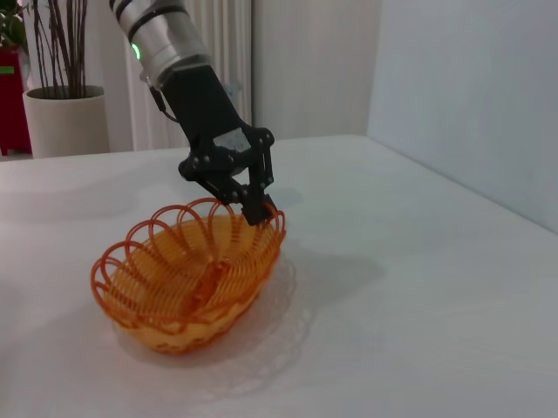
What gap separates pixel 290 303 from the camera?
0.39m

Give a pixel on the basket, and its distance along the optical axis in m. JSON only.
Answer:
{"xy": [192, 279], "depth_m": 0.403}

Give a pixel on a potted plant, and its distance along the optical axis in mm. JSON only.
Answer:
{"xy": [62, 117], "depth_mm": 2058}

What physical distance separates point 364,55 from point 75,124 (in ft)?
4.48

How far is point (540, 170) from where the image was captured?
1.706 feet

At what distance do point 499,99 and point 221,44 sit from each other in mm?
1395

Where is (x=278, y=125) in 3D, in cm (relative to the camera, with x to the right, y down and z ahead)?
(-2.0, -27.7, 172.8)

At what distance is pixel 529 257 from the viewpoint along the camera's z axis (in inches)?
18.24

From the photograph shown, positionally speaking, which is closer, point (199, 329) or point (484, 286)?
point (199, 329)

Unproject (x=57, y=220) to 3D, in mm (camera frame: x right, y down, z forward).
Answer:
(-220, 10, 516)

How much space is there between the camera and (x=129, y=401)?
0.29m

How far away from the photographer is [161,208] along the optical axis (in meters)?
0.50

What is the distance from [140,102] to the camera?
1818 mm

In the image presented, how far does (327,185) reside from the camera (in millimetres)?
623

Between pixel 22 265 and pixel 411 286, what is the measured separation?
314 millimetres

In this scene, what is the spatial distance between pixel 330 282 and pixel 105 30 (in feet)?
5.54

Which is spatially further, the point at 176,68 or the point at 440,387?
the point at 176,68

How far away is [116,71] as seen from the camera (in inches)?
72.86

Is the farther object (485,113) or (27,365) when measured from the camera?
(485,113)
